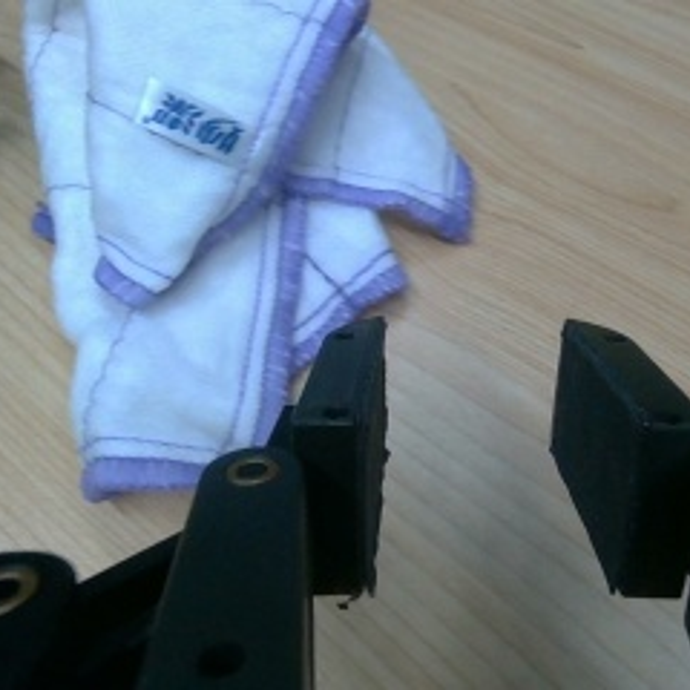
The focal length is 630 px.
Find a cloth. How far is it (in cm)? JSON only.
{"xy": [219, 217], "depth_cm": 16.8}
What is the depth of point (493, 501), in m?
0.15
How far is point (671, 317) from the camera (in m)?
0.19
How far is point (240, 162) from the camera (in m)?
0.17
